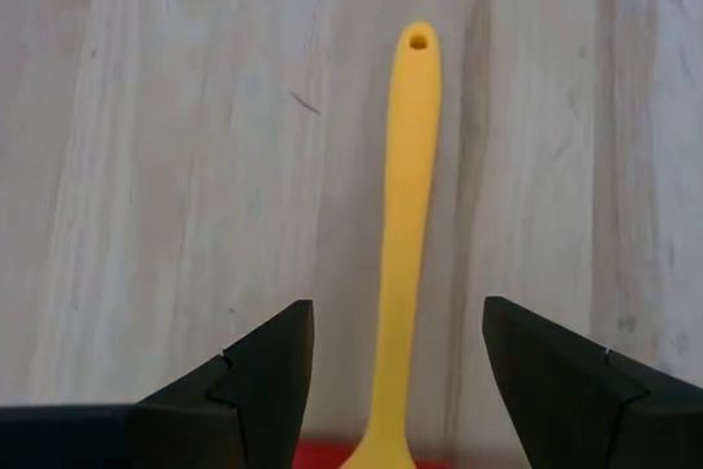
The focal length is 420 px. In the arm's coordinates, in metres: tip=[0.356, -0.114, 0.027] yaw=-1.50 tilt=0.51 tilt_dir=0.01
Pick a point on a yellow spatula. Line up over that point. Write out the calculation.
Yellow spatula: at (405, 196)
Spot straight below the gripper: (387, 311)
Gap right in the image ≈ 0.007 m
Gap up in the image ≈ 0.037 m
Image right, in the arm's axes = (cos(yaw), sin(yaw)) = (cos(-1.50), sin(-1.50)) = (0.071, -0.997)
Image up, in the arm's axes = (-sin(yaw), cos(yaw)) = (0.997, 0.071)
Move = gap right × image right + gap up × image up = 0.007 × (0.071, -0.997) + 0.037 × (0.997, 0.071) = (0.037, -0.004) m
Target = tip + move = (0.356, -0.114) + (0.037, -0.004) = (0.393, -0.118) m
Length of the move = √(0.037² + (-0.004)²) = 0.037 m
Lined up to begin with (within 0.02 m)? 0.037 ≥ 0.02, so no
